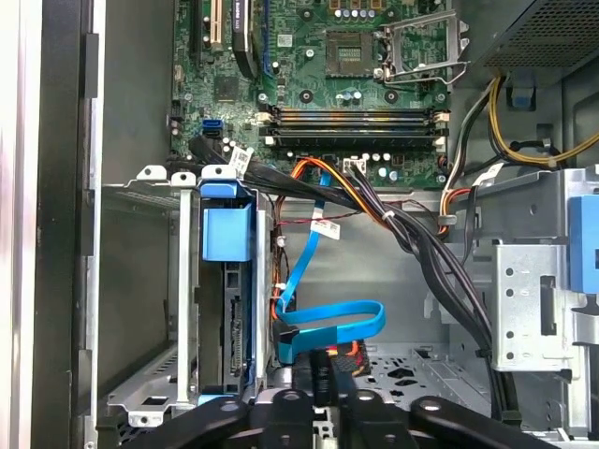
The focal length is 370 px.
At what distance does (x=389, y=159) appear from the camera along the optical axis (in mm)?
321

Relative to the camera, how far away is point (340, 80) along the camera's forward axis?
32.8 centimetres

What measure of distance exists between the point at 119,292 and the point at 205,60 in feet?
0.708

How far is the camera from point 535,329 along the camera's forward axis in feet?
0.577

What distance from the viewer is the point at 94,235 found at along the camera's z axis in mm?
176

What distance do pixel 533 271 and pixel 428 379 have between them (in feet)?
0.443

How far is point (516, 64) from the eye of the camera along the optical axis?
291mm

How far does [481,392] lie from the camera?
0.247m

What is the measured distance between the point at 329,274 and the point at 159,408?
0.626 ft

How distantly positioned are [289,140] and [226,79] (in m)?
0.087

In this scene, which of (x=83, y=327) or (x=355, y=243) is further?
(x=355, y=243)

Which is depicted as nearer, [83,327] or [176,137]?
[83,327]

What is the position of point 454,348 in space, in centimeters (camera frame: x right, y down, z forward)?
(13.4, 10.1, 31.5)

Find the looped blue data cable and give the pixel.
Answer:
(352, 331)

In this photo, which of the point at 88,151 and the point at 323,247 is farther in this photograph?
the point at 323,247

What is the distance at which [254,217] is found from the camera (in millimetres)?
198

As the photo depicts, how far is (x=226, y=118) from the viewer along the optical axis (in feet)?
1.076

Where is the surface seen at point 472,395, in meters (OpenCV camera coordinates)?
(0.114, 0.108, 0.240)
